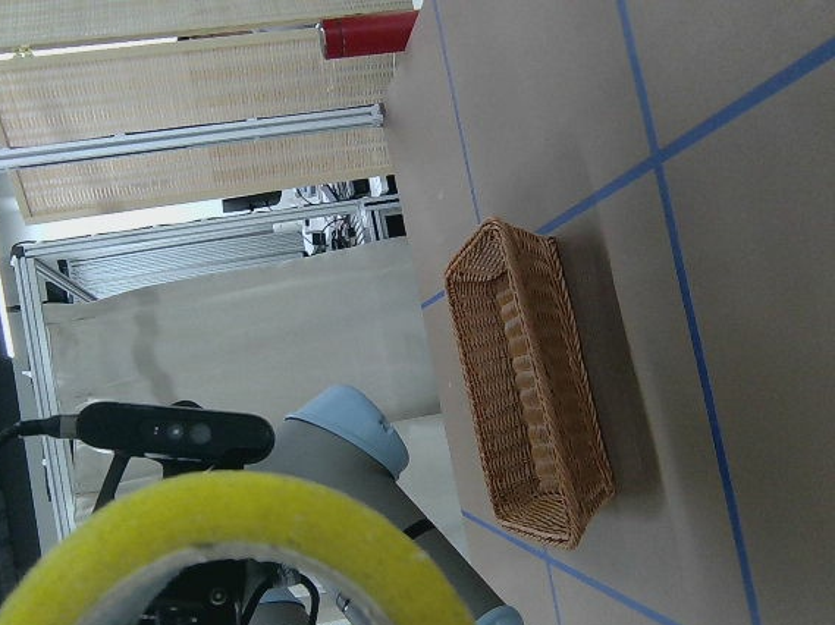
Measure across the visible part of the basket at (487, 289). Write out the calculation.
Physical size ~ 34.0 cm
Opposite edges: (486, 221), (565, 546)
Size in pixels = sqrt((565 - 486)**2 + (546 - 221)**2) = 334 px
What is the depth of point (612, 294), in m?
0.632
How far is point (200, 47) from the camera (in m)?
1.643
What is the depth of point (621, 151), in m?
0.574
